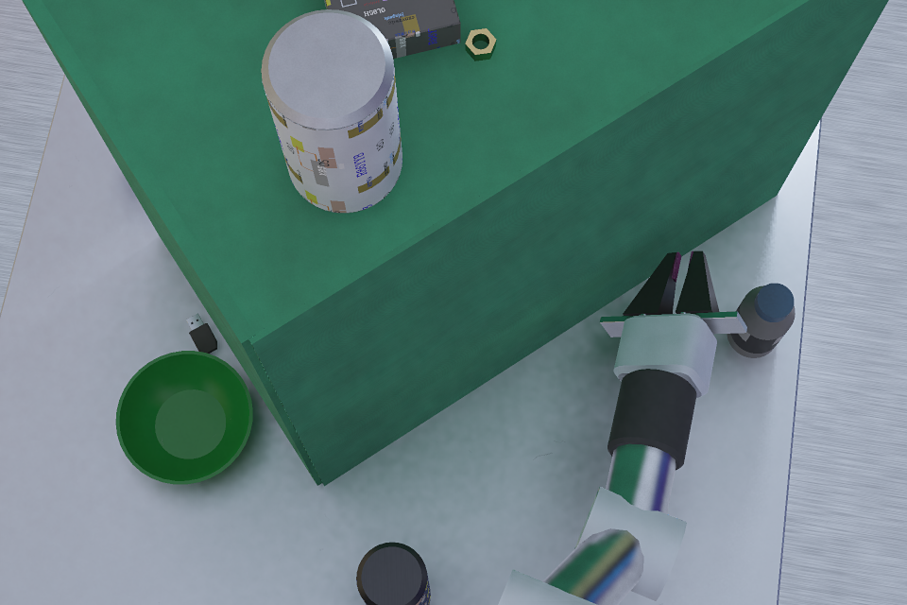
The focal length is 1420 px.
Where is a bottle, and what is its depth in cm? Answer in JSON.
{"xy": [763, 319], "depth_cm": 116.4}
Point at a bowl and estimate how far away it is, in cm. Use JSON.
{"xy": [184, 417], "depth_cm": 122.2}
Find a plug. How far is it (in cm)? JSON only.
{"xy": [201, 335], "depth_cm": 124.0}
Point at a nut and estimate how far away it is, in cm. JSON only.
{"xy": [484, 37], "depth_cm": 83.6}
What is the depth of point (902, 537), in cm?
204.9
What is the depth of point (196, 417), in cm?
122.2
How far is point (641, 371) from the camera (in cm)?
109.2
